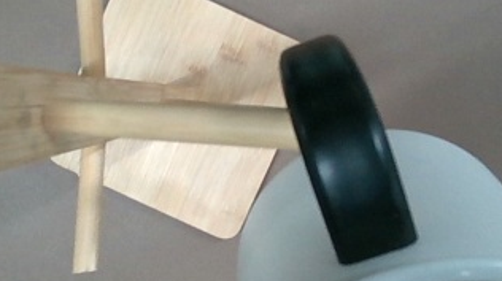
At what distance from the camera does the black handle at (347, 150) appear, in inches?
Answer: 4.5
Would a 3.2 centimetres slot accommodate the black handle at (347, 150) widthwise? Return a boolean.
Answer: True
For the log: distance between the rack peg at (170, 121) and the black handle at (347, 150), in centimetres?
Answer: 5.9
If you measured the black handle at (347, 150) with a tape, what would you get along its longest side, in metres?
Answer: 0.045
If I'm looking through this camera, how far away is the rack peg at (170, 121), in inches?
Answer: 6.2
